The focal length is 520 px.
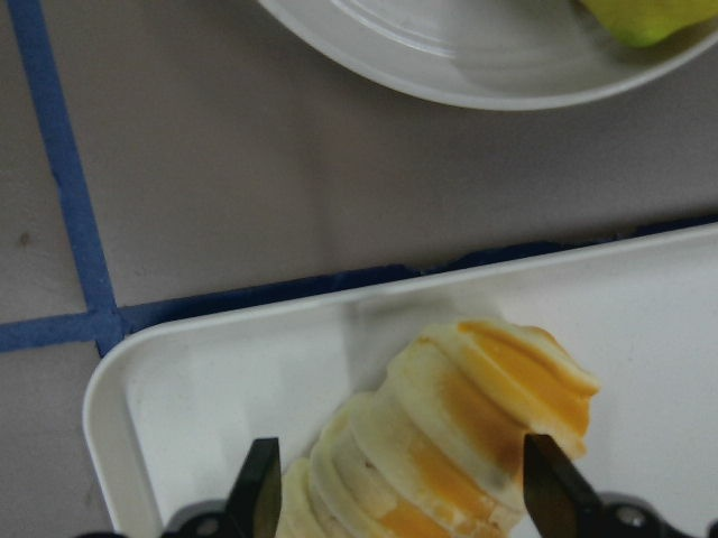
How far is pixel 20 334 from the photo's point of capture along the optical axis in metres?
0.176

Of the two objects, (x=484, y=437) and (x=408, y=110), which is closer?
(x=484, y=437)

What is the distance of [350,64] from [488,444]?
11.0cm

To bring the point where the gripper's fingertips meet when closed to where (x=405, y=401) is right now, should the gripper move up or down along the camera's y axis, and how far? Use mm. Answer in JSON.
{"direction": "up", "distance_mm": 20}

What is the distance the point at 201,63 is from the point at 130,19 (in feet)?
0.080

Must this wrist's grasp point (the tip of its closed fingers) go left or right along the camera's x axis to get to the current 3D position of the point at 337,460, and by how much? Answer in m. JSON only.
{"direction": "left", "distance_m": 0.019}

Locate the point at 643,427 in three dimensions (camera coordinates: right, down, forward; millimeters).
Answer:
(104, 58, 191)

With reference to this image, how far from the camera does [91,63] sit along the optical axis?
0.161m

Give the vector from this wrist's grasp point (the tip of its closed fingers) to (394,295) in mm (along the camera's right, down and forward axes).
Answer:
(-1, -49, 15)

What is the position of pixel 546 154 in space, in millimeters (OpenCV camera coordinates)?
(62, -39, 174)

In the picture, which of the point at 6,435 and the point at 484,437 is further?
the point at 6,435

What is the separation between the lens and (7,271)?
17.2 cm

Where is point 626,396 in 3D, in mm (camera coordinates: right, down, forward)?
(96, 45, 188)

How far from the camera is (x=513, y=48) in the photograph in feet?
0.526

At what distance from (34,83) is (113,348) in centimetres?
8.8

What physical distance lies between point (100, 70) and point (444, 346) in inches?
5.35

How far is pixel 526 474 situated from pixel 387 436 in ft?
0.132

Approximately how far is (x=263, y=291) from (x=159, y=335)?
3.6 cm

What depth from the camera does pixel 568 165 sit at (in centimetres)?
17.5

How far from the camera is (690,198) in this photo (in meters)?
0.179

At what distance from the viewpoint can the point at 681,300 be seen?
0.182m

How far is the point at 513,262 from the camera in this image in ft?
0.547

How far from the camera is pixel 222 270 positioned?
17.6 centimetres

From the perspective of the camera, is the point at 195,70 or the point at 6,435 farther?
the point at 6,435

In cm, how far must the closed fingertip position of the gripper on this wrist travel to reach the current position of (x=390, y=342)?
3.8
